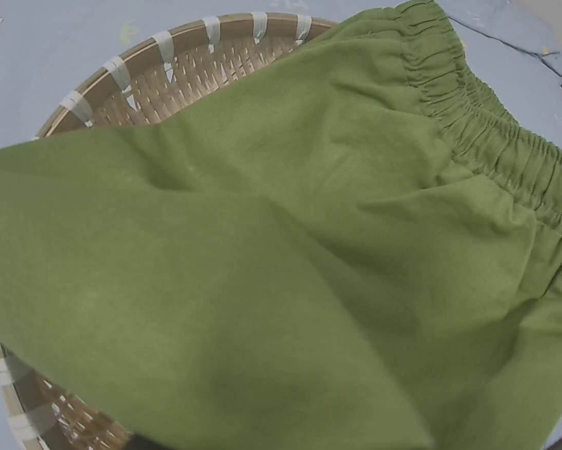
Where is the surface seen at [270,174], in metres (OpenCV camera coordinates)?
(-0.004, -0.022, 0.112)

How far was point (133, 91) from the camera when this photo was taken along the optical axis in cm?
11.4

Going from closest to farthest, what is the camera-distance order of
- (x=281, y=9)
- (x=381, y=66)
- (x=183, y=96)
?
(x=381, y=66), (x=183, y=96), (x=281, y=9)

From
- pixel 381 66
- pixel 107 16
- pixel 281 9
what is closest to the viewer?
pixel 381 66

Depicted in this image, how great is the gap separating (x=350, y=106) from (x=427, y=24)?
7.2 centimetres

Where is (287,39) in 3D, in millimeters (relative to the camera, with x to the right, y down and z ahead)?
(6, -114, 139)

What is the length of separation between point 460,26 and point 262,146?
0.599 meters

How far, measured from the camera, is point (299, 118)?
0.116 m

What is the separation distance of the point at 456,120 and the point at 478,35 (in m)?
0.574

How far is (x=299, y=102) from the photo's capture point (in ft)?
0.378

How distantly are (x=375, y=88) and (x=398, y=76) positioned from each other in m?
0.015

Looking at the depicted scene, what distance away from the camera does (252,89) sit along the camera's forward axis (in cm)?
11.4

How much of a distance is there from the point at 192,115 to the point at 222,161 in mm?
29

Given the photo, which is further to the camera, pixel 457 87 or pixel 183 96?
pixel 183 96

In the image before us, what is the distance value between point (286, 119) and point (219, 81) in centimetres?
6.0

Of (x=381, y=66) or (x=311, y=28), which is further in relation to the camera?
(x=311, y=28)

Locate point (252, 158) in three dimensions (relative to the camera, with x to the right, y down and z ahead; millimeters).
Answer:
(-12, -28, 111)

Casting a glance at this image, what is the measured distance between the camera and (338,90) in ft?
0.379

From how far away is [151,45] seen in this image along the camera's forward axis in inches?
4.12

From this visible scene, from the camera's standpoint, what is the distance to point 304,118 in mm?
116

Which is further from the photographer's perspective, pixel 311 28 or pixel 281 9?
pixel 281 9

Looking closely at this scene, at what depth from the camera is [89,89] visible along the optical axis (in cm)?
9.5

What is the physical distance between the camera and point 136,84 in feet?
0.370
